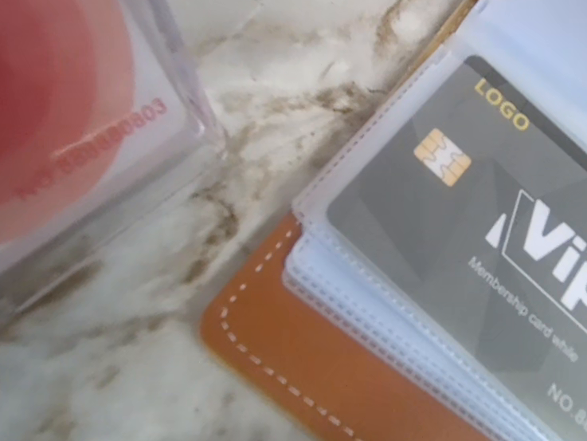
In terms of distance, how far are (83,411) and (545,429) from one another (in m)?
0.083

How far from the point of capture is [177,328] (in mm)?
109

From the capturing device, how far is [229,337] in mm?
105

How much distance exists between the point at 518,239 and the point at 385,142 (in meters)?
0.034

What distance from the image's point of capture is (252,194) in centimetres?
11.9

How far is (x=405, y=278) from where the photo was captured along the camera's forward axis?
10.4 centimetres

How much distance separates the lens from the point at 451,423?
0.099m

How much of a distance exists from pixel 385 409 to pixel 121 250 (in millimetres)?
57

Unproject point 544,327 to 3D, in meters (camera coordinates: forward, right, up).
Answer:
(0.100, 0.050, -0.021)

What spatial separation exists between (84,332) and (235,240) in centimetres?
3.0

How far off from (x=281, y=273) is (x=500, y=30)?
0.078 meters

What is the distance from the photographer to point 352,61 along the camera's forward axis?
0.432ft

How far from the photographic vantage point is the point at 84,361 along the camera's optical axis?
107 mm

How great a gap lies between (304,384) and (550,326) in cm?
5.0

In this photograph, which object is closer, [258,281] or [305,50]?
[258,281]

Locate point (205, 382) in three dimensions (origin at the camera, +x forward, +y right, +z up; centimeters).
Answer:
(10.6, -1.5, -2.8)

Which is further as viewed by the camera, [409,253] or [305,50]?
[305,50]

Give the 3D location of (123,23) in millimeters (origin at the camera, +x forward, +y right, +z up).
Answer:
(101, -27, 31)

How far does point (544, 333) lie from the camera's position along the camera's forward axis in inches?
3.93

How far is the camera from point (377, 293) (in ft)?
0.342
